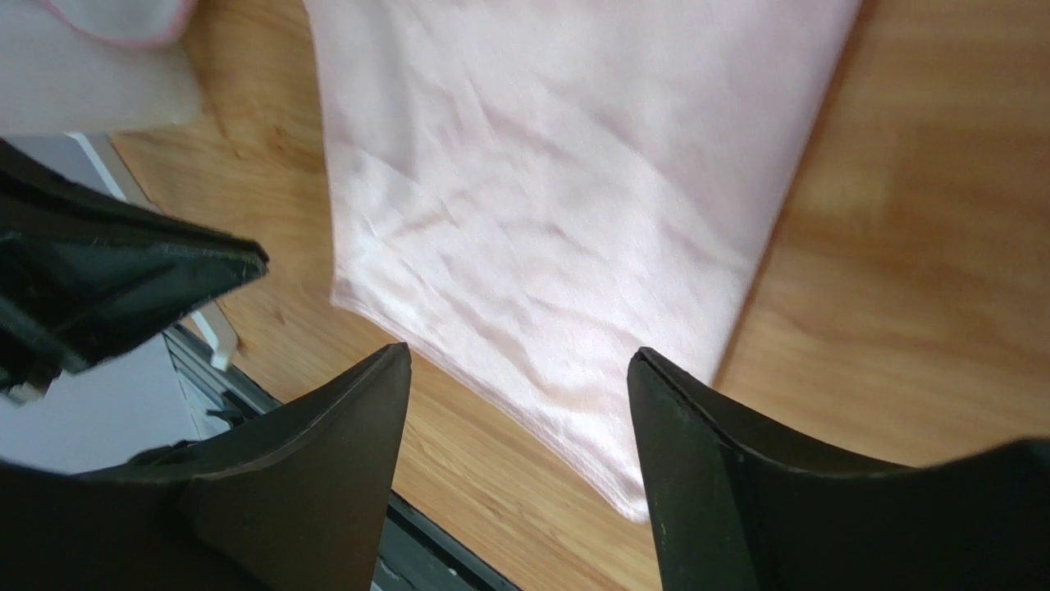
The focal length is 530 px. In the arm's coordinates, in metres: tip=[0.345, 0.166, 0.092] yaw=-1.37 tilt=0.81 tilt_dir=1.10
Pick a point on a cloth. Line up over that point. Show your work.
Cloth: pixel (567, 136)
Going straight down, the gripper lands at: (647, 274)
Offset right in the image ≈ -0.038 m
Offset up in the image ≈ 0.049 m
Image right, in the arm's axes = (cos(yaw), sin(yaw)) = (cos(-1.37), sin(-1.37)) = (0.199, -0.980)
Image up, in the arm's axes = (-sin(yaw), cos(yaw)) = (0.980, 0.199)
Move = offset right · image right + offset up · image up = -0.038 · (0.199, -0.980) + 0.049 · (0.980, 0.199) = (0.040, 0.047) m
Target = tip + move = (0.345, 0.166) + (0.040, 0.047) = (0.385, 0.213) m
Length of the move = √(0.040² + 0.047²) = 0.062 m
Lined up to begin with (within 0.02 m)? 0.062 ≥ 0.02, so no
